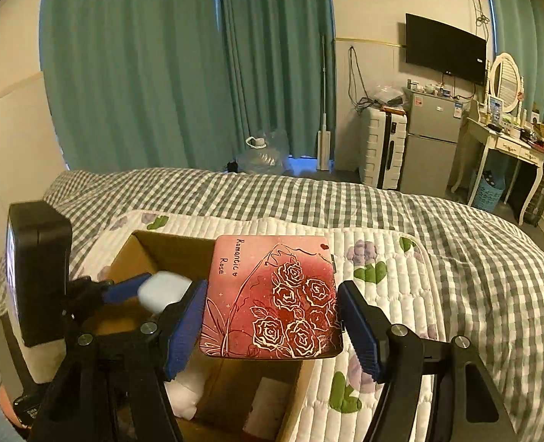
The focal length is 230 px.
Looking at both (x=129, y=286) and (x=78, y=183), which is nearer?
(x=129, y=286)

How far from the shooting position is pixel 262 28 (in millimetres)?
1490

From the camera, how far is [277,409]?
6.60 inches

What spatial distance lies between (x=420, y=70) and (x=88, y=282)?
2091 mm

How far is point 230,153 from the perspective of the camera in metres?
2.036

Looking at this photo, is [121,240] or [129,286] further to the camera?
[121,240]

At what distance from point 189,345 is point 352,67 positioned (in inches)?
78.19

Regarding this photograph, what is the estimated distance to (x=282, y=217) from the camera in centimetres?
38.6

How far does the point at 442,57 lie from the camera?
1081mm

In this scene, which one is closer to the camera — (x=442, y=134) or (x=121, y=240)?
(x=121, y=240)

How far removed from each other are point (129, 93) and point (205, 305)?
129.6 centimetres

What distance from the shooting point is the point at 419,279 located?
0.804ft

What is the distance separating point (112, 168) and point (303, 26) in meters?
1.742

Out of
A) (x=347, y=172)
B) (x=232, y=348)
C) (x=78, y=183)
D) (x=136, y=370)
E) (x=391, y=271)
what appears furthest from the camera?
(x=347, y=172)

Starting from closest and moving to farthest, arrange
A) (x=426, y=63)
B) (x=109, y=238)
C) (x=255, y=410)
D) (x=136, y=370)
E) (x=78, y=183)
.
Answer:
(x=136, y=370) < (x=255, y=410) < (x=109, y=238) < (x=78, y=183) < (x=426, y=63)

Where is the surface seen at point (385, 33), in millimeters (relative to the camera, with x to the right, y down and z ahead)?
(857, -1427, 1201)

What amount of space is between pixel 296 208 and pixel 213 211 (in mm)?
147

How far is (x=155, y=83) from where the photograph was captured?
1046mm

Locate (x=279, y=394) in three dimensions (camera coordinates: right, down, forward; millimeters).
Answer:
(7, 165, 179)

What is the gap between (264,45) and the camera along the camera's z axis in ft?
5.203

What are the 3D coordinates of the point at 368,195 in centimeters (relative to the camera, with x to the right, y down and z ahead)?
(17.7, -4.7, 40.4)

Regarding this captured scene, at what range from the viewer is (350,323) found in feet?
0.294

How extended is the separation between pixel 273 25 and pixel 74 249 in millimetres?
2044
